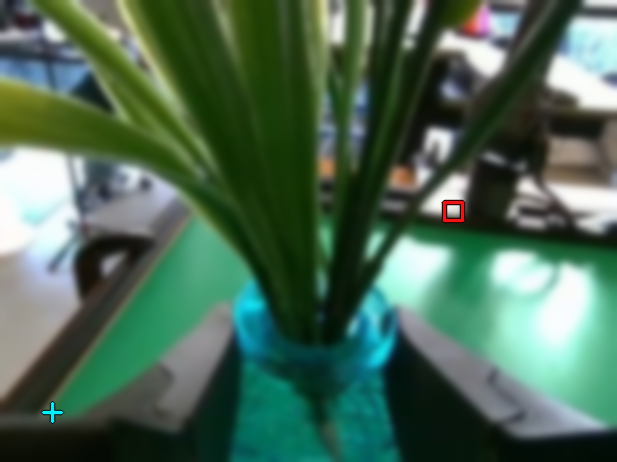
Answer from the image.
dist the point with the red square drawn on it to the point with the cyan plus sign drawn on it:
47.1 centimetres
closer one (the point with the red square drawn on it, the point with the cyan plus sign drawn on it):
The point with the cyan plus sign drawn on it
